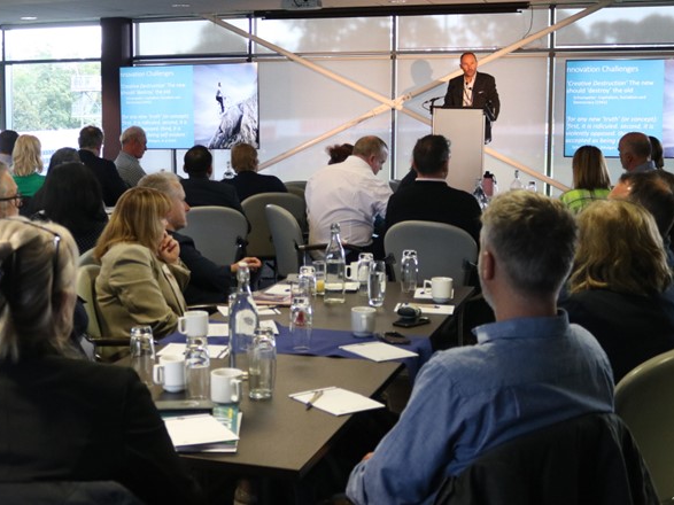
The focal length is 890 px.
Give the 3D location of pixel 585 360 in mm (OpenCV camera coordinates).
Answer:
(508, 222, 1812)

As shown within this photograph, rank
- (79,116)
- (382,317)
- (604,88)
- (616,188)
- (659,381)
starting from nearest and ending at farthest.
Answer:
1. (659,381)
2. (382,317)
3. (616,188)
4. (604,88)
5. (79,116)

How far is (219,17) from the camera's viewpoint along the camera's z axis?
11.7 metres

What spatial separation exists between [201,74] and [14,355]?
10.4 metres

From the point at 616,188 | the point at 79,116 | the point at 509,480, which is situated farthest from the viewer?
the point at 79,116

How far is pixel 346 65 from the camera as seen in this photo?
1142 centimetres

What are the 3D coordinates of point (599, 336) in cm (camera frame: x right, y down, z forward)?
(76, 25, 257)

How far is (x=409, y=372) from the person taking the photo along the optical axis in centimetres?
306

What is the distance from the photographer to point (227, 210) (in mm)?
6193

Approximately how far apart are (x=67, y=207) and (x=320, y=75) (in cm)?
726

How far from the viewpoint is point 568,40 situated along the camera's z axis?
35.2 feet

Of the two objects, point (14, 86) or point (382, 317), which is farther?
point (14, 86)

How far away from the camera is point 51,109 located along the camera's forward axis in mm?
12982

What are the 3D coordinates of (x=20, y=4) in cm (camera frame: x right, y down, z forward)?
(-382, -300, 1076)

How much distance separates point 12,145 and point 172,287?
230 inches

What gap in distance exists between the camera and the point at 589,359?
1.83 m

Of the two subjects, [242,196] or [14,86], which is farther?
[14,86]

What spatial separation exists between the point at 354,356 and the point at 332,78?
8.75 meters

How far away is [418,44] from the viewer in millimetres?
11191

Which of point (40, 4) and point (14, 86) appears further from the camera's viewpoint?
point (14, 86)

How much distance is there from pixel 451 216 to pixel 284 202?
2216mm

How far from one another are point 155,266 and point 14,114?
1050 cm

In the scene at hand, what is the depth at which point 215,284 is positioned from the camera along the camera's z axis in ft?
14.8
